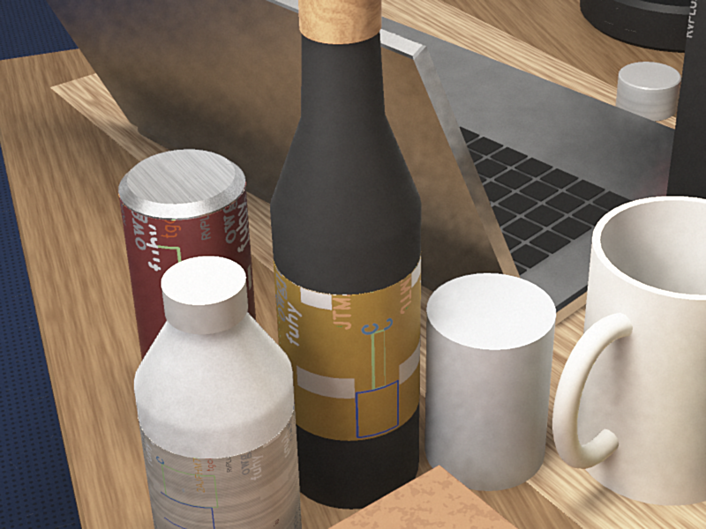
Determine whether the bottle at [349, 267] or point [219, 55] is closer to the camera. bottle at [349, 267]
What depth does the camera see the cylinder at [488, 379] at in centimeters? A rough figure will do. Just the number. 56
How far into the scene is the mug at [642, 356], counting from the camera in centimeters? A rough figure will do. Just the number. 54
Would you say point [531, 272] is behind point [644, 390], depth-wise, from the camera's view? yes
Is point [101, 200] less than 40 centimetres out from the lens? no
Is it point [138, 464] or point [605, 341] that's farther from the camera? point [138, 464]
Can you tell how far point [354, 144] is from the camera in centimeters? A rough figure will do. Just the number. 50
Q: distance between the bottle at [349, 267] and the mug at [642, 356] in centimeters? A rough figure will do. Just the number. 13
